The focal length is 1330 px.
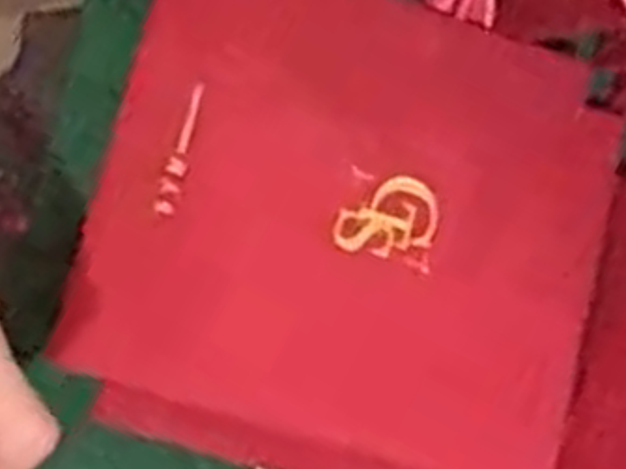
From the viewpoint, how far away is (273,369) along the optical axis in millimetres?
391

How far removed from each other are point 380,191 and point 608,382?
0.09 metres

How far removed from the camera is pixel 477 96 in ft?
1.38

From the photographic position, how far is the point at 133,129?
39.9 centimetres

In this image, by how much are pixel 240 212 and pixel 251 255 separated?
0.01 meters

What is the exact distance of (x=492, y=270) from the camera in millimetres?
412

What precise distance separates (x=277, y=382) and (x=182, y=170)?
69 millimetres

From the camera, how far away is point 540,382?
0.41 meters

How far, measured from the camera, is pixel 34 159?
0.41 meters

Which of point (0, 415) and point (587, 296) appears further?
point (587, 296)

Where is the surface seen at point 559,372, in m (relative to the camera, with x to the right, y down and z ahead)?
(0.074, 0.042, 0.410)

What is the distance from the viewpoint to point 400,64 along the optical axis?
0.42 meters

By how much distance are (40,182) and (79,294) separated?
0.154ft

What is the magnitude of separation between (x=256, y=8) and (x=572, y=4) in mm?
98

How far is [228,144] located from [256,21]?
4.2 cm

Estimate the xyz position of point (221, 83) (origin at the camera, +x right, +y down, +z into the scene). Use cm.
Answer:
(-2.8, -4.6, 40.6)

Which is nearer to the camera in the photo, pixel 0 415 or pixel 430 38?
pixel 0 415

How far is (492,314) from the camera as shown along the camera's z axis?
1.337 ft

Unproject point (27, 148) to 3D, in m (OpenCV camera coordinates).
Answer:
(-0.090, -0.027, 0.415)

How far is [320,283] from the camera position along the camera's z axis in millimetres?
400
